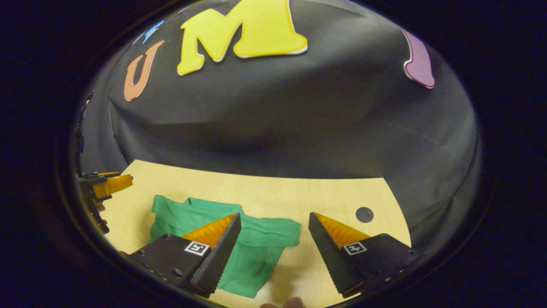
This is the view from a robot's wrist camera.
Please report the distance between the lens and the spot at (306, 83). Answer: 0.230 m
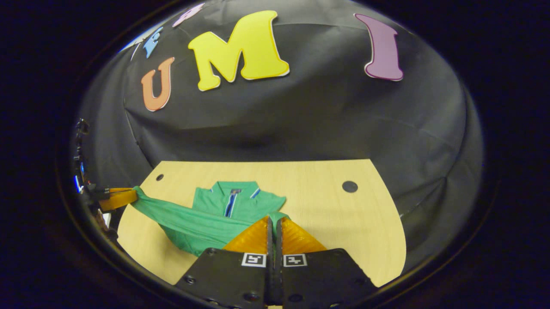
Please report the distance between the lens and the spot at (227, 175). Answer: 0.508 m
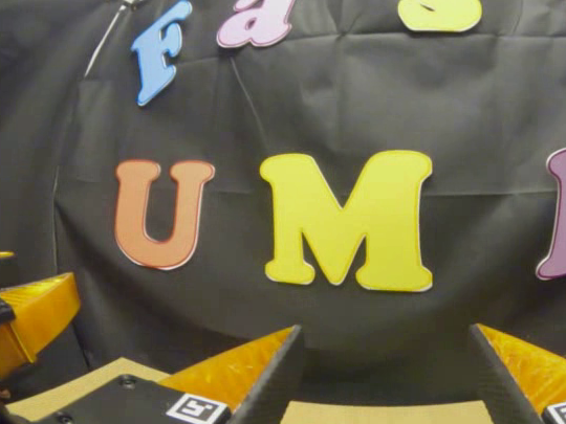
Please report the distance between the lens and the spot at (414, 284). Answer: 0.597 m
